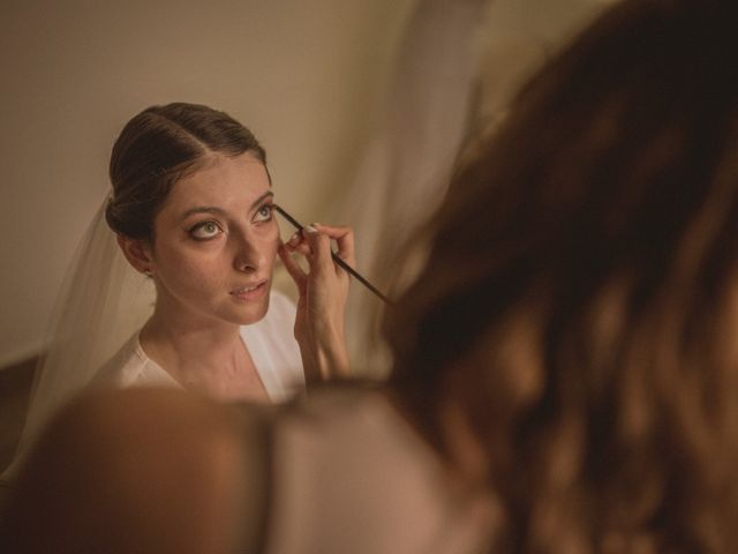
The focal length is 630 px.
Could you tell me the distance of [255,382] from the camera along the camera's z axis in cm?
107

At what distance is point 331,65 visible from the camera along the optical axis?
1.54 meters

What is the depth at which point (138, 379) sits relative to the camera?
938 mm

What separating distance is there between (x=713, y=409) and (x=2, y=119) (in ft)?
3.70

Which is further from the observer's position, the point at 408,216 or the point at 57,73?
the point at 57,73

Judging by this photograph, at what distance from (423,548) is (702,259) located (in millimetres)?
189

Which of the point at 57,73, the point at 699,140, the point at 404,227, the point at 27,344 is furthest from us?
the point at 27,344

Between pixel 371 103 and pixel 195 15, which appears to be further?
pixel 371 103

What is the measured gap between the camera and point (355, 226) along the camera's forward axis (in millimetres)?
1592

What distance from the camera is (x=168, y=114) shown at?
2.91ft

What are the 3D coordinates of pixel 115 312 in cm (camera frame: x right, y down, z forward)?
(-44, 6, 109)

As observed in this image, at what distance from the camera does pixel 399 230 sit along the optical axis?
44 cm

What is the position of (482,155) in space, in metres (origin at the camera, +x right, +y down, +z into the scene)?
(0.06, -0.06, 0.33)

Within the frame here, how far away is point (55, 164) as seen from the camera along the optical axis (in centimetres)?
110

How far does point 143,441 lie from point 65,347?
90 centimetres

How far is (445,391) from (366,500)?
0.21 feet

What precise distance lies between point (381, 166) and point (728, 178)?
4.15ft

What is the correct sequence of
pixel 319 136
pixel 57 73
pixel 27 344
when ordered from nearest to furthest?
pixel 57 73, pixel 27 344, pixel 319 136

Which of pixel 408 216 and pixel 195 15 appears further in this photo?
pixel 195 15

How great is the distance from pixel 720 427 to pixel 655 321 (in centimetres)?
7

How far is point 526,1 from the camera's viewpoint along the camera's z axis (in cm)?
129

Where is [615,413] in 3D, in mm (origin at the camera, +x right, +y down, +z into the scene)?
(121, 67, 309)

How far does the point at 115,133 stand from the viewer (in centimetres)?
111
